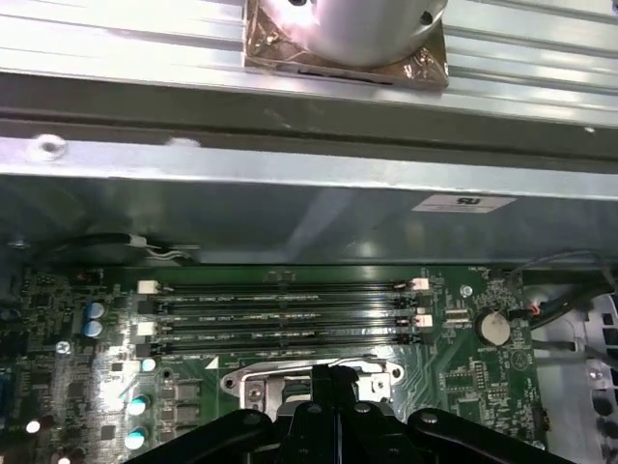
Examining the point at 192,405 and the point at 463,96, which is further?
the point at 463,96

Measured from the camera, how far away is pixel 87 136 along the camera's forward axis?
69mm

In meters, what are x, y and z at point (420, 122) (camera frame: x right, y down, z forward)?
(0.025, -0.025, 0.082)

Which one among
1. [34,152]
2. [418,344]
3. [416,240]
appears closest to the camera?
[34,152]

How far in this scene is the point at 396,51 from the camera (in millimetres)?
276

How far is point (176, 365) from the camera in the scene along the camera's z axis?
0.651 ft

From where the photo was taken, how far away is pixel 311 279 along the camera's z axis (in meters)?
0.22

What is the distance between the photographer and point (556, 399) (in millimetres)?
253

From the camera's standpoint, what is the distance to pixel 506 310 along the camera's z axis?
0.804ft

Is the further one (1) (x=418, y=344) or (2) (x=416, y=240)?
(1) (x=418, y=344)

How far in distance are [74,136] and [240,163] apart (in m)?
0.03

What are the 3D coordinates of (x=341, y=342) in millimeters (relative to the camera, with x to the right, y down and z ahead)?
(20, 60, 217)

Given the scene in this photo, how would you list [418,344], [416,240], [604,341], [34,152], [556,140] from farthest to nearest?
[604,341] → [418,344] → [416,240] → [556,140] → [34,152]

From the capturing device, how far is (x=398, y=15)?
0.25 m

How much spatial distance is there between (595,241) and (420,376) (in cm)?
11.7

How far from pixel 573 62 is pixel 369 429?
0.39 m

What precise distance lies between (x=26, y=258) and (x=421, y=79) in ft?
0.92

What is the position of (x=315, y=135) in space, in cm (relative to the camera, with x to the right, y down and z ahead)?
(0.2, -2.0, 7.7)

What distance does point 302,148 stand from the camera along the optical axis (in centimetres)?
7.7

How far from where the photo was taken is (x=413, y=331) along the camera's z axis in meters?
0.22

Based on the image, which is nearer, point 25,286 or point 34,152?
point 34,152

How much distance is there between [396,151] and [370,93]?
23.2cm

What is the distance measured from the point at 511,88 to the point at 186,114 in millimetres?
331
